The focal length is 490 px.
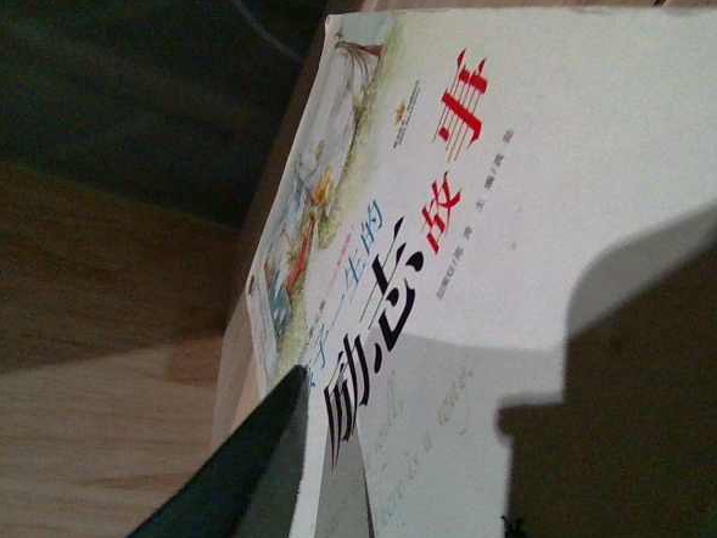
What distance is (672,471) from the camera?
0.163ft

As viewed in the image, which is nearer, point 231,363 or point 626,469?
point 626,469

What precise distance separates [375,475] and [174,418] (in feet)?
0.998

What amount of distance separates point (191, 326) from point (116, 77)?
0.236 meters

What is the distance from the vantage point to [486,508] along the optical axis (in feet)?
0.217

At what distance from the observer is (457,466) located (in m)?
0.072

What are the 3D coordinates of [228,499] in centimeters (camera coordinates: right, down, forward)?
(-1.7, 3.0, 6.4)

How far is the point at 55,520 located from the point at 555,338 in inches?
12.88

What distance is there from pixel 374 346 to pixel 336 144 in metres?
0.107

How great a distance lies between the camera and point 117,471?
1.023 ft

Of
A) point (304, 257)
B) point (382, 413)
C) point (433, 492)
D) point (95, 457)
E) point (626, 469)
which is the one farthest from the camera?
point (95, 457)

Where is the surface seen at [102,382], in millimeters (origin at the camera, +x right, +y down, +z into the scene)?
(-185, 82, 351)

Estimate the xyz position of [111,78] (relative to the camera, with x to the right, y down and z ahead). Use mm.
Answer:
(-223, -172, 440)

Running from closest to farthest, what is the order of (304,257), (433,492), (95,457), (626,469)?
(626,469) → (433,492) → (304,257) → (95,457)

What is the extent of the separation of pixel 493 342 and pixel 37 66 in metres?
0.502

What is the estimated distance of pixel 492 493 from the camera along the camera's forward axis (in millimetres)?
66

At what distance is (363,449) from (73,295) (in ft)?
1.225

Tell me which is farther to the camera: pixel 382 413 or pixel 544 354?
pixel 382 413

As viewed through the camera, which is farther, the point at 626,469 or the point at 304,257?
the point at 304,257

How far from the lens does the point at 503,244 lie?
2.92 inches

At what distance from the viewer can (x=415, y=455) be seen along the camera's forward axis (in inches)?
3.21

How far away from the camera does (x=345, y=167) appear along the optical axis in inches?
6.86

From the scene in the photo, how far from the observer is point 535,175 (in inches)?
2.80
